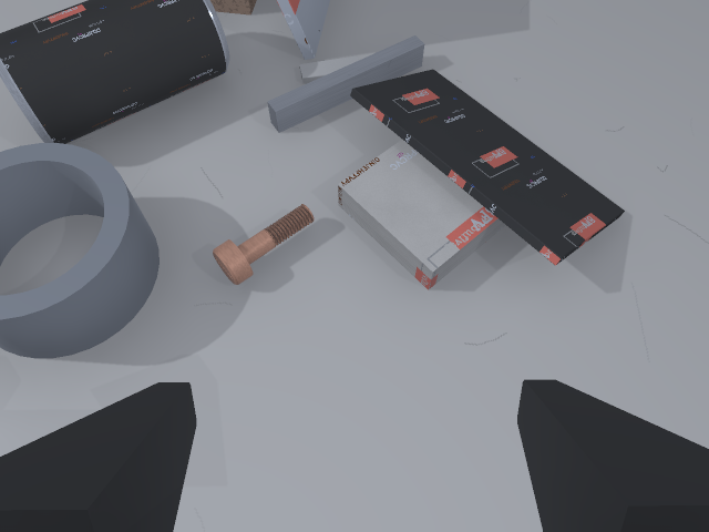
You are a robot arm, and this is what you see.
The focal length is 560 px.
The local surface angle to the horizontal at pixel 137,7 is 17°.
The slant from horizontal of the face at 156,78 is 87°.
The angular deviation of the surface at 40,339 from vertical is 0°.
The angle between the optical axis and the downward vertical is 29°.
